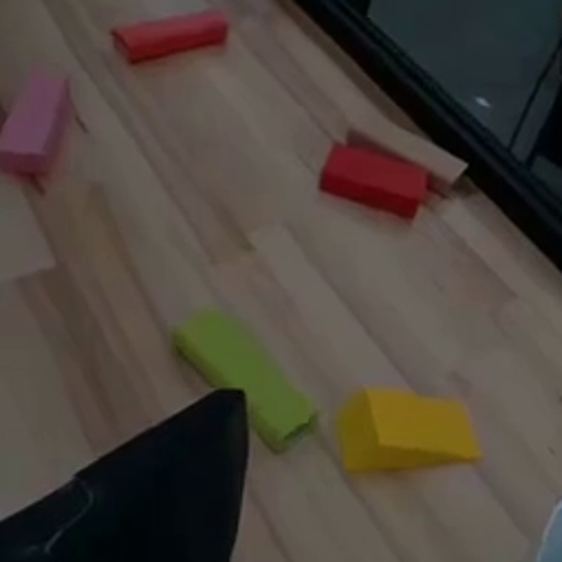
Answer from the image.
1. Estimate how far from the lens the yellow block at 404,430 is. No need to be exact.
~31 centimetres.
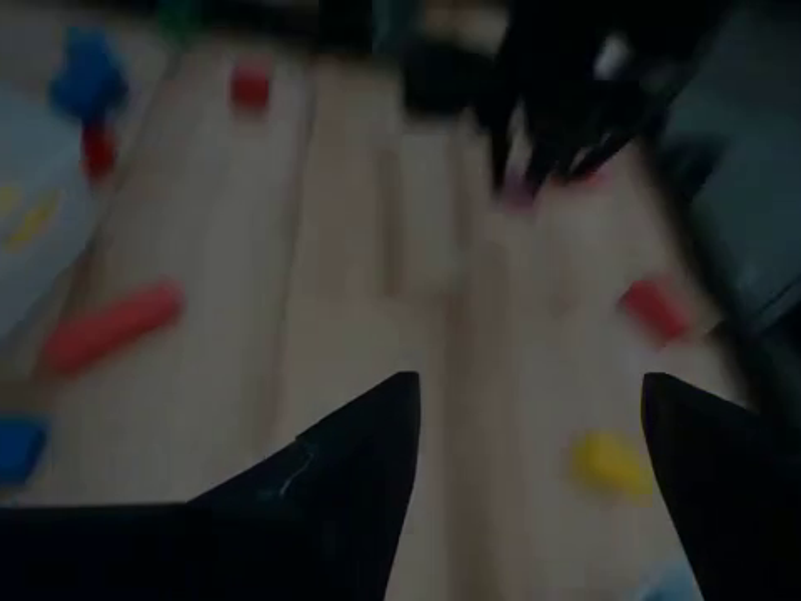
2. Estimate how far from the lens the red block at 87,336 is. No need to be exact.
~33 centimetres.
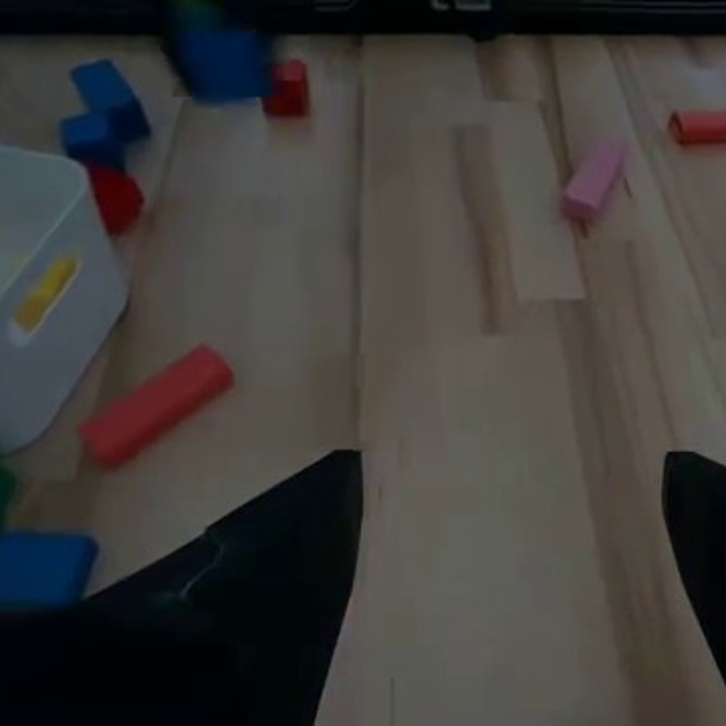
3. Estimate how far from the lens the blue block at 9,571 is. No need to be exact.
~28 centimetres.
